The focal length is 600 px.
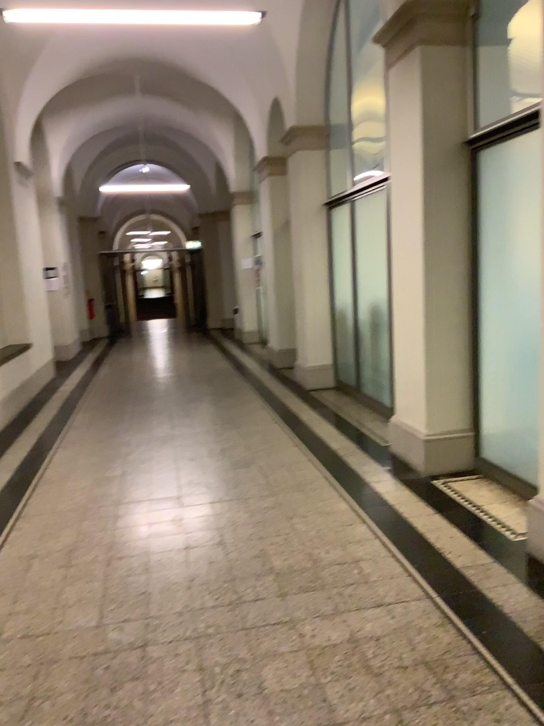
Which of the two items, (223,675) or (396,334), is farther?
(396,334)

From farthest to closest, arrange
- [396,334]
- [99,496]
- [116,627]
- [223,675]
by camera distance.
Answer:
[396,334], [99,496], [116,627], [223,675]

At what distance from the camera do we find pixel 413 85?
13.2 ft

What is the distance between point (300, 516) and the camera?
11.6 feet

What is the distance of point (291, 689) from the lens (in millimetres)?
2090

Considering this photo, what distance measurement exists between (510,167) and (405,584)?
263cm

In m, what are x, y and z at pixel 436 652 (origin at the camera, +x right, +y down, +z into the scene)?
(0.61, 1.10, 2.23)

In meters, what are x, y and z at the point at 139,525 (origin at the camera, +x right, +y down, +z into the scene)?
(-0.77, 0.99, 3.52)

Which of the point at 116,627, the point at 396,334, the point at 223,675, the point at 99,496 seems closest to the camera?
the point at 223,675

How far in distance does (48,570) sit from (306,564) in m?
1.30

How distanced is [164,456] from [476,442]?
7.74ft

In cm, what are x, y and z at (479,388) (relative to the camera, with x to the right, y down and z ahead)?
(144, 23, 418)

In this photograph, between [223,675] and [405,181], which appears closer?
[223,675]

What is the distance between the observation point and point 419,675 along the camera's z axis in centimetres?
211

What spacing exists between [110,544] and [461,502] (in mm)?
2053

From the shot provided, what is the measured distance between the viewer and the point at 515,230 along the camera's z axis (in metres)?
3.76

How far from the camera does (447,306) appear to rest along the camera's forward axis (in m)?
4.02

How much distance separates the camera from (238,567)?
9.70ft

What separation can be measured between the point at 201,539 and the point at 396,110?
10.3 ft

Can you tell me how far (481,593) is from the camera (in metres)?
2.59

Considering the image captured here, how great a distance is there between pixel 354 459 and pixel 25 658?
2684 millimetres

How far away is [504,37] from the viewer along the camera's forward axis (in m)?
3.67
